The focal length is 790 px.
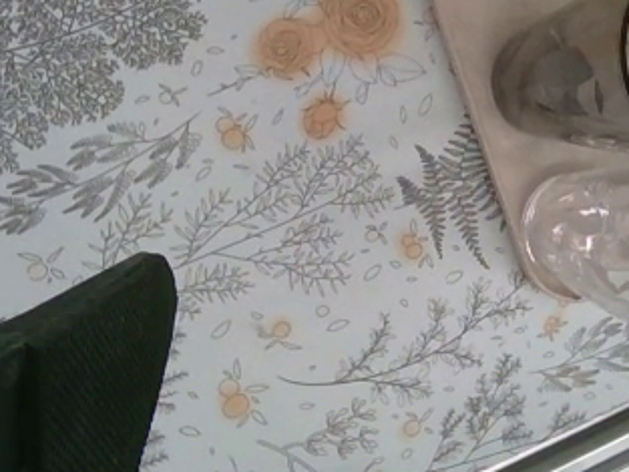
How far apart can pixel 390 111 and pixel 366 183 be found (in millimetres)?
39

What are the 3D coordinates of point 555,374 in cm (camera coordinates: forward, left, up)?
(43.8, -13.6, -7.8)

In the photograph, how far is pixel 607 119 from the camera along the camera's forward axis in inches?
11.69

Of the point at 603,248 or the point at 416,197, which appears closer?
the point at 603,248

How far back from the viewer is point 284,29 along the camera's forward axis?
387 mm

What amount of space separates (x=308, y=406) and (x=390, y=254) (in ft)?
0.288

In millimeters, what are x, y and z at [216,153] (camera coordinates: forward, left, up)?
(387, 47, 40)

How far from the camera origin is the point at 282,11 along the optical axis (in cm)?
38.6

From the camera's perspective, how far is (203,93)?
38.2 cm

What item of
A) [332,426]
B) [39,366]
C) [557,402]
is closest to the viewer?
[39,366]

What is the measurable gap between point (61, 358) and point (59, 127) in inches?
11.17

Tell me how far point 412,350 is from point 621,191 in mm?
144

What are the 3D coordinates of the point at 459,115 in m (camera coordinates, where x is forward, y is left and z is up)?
(0.410, -0.077, 0.064)

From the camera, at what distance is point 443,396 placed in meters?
0.425

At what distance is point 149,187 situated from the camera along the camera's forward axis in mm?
382

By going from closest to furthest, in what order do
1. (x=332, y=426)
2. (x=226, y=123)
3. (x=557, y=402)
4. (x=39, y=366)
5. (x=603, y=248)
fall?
(x=39, y=366) → (x=603, y=248) → (x=226, y=123) → (x=332, y=426) → (x=557, y=402)

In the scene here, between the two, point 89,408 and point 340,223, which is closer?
point 89,408

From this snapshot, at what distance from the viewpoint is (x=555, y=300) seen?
0.433 meters

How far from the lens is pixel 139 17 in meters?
0.373

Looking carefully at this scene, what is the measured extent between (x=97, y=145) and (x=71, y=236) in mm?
43

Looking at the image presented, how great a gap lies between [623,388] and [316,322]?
18.9 centimetres

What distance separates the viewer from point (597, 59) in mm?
287
